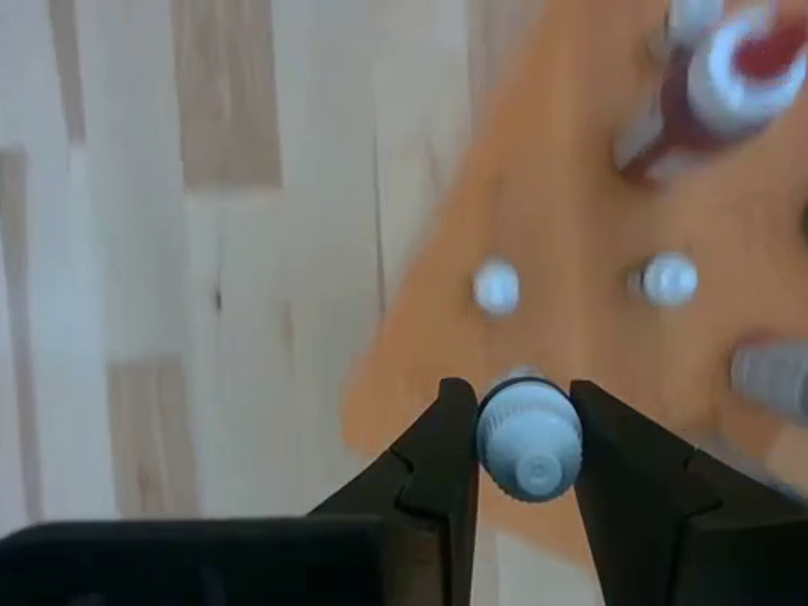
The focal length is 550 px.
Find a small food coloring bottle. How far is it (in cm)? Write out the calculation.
Position in the image: (529, 446)
Edges: (529, 377), (529, 502)
Size in the image = 502 − 377 = 125 px
True size ≈ 2.1 cm
Depth = focal length × true size ÷ size in the image = 550 × 2.1 ÷ 125 = 9.2 cm
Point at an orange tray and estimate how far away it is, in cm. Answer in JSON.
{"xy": [569, 201], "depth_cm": 24.8}
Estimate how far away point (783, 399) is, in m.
0.212
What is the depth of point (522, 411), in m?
0.090
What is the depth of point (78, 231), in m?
0.253
